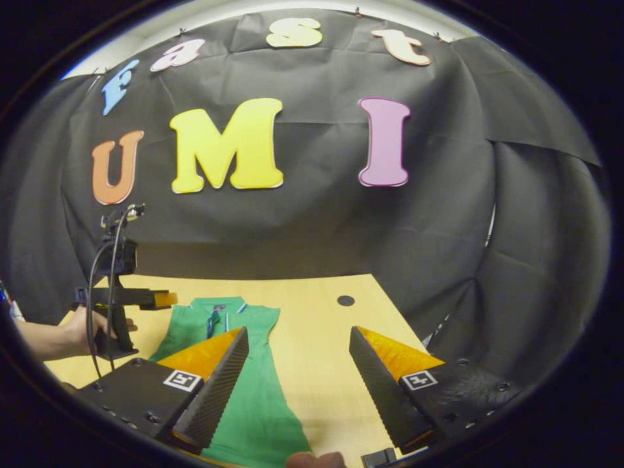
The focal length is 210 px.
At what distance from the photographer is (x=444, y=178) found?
55.6cm

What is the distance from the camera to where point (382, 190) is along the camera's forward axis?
583 millimetres

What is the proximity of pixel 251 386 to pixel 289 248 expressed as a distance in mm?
461

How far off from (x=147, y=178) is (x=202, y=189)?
221 millimetres

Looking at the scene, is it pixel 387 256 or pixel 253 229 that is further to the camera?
pixel 387 256

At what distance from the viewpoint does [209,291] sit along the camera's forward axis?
1.978 feet

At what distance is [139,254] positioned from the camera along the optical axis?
0.569 metres

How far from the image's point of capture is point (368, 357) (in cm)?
9.9

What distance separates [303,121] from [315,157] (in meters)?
0.128

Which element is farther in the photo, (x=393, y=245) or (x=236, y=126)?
(x=393, y=245)

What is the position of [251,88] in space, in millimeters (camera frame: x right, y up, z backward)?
(-170, 495, -451)

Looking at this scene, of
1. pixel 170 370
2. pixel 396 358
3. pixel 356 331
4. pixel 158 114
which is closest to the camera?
pixel 170 370

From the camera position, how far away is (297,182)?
1.830ft

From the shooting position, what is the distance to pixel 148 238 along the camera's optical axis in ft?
1.815

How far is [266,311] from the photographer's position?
0.540 meters

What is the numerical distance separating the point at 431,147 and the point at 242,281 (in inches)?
32.16

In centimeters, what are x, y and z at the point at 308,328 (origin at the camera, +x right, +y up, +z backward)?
(-0.6, -27.6, -48.4)

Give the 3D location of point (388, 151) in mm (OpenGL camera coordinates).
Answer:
(224, 272, -529)

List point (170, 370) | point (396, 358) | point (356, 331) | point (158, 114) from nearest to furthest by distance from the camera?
point (170, 370) → point (396, 358) → point (356, 331) → point (158, 114)

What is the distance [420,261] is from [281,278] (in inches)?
19.65

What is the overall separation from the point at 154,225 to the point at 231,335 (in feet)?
2.098

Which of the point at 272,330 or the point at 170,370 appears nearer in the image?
the point at 170,370

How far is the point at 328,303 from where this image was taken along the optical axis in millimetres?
591
